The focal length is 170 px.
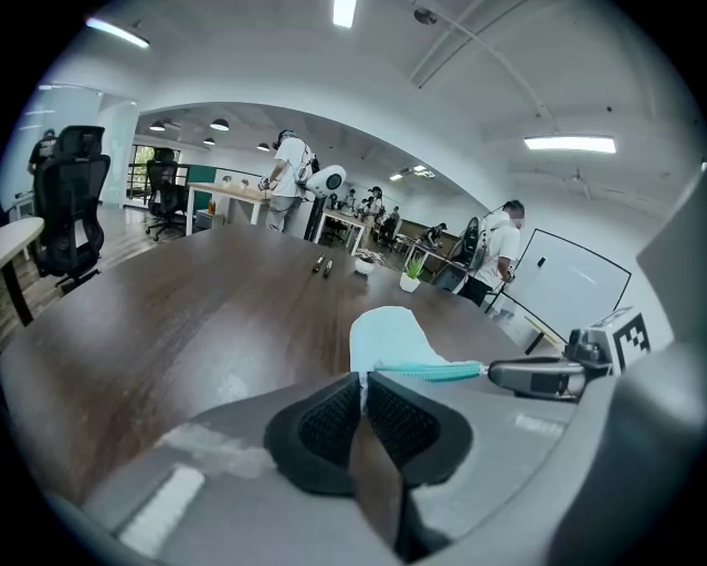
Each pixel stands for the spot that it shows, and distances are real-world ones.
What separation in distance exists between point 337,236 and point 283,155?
2.737 meters

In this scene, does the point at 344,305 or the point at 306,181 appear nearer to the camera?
the point at 344,305

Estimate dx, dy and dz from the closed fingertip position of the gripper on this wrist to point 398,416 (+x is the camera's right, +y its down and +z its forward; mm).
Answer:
(13, 15, -35)

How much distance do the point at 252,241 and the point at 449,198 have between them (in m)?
4.907

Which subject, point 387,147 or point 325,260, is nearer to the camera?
point 325,260

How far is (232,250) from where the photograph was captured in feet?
1.171

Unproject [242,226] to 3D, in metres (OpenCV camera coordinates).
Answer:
(-0.439, -0.235, 0.533)

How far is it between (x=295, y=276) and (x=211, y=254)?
0.207m

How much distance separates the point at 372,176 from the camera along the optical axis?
14.624ft

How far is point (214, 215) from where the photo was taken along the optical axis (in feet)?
6.153

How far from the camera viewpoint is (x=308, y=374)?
175mm

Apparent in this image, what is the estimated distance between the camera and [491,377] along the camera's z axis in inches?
5.98

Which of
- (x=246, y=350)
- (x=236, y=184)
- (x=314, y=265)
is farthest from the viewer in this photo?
(x=236, y=184)

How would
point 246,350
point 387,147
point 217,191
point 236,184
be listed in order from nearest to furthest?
point 246,350 → point 217,191 → point 236,184 → point 387,147

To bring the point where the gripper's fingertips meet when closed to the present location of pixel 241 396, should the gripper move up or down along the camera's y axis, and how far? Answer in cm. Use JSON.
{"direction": "down", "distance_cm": 4.9}

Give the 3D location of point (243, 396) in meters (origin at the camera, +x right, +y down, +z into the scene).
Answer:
(-0.109, 0.102, 0.123)

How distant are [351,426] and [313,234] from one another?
9.182 ft

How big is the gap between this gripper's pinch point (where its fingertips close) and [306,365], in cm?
11.0

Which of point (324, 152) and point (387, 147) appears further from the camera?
point (324, 152)

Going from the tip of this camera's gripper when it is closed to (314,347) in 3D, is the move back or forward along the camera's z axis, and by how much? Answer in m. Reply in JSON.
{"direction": "forward", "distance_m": 0.104}

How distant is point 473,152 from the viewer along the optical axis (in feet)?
6.715

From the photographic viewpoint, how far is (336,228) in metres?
3.850

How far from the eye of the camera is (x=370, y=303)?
1.253ft

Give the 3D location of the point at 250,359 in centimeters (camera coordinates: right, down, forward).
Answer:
(-12.2, 8.0, 16.0)

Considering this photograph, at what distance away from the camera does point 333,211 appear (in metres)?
2.808

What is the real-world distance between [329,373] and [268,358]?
74mm

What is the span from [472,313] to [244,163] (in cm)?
542.3
